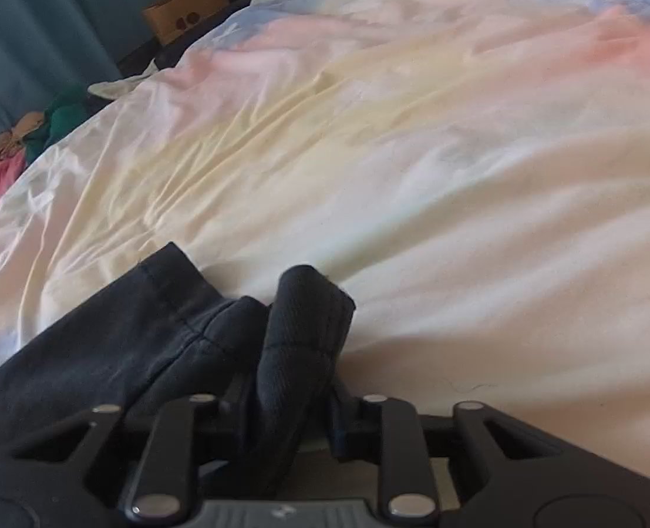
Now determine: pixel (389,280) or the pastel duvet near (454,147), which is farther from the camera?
pastel duvet near (454,147)
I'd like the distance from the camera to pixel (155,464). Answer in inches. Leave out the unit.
2.5
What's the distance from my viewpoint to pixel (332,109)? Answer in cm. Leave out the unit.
34.5
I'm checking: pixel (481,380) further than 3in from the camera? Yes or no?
yes
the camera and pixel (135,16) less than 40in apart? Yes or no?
no
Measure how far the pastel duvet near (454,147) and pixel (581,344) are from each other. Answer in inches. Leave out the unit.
5.4
